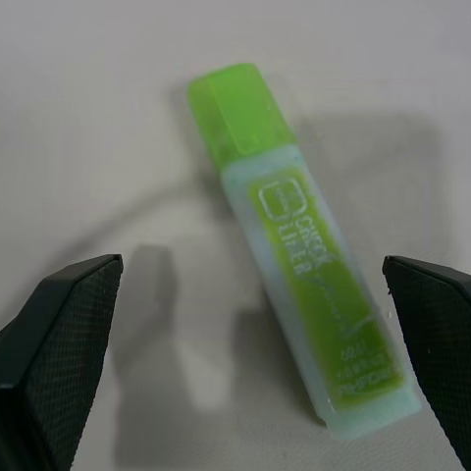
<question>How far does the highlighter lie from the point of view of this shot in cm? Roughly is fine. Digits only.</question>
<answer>10</answer>
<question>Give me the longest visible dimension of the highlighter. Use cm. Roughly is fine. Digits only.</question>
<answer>11</answer>
